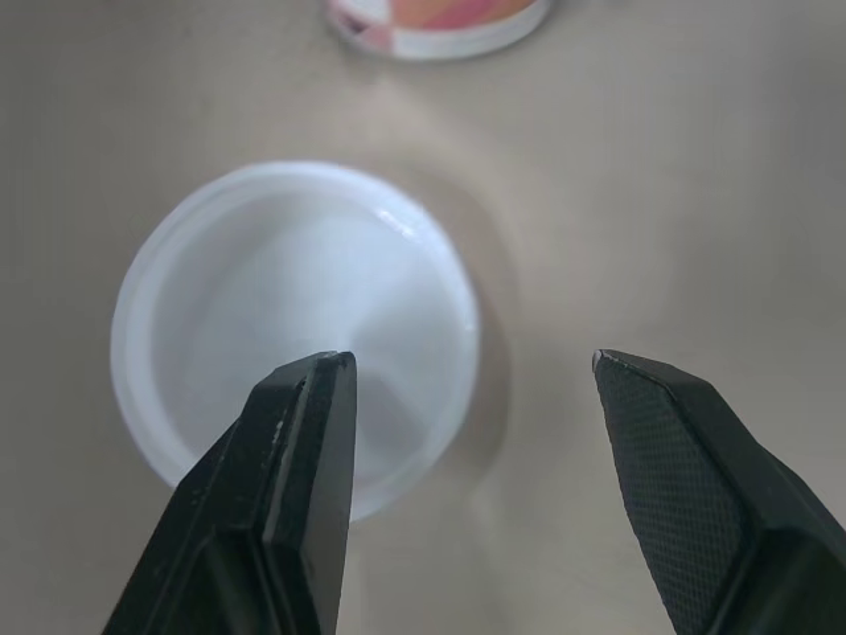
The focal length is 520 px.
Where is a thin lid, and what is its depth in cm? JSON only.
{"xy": [253, 283], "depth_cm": 10.5}
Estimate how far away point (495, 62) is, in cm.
11.4
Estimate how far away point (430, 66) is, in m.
0.11
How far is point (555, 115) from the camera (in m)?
0.11
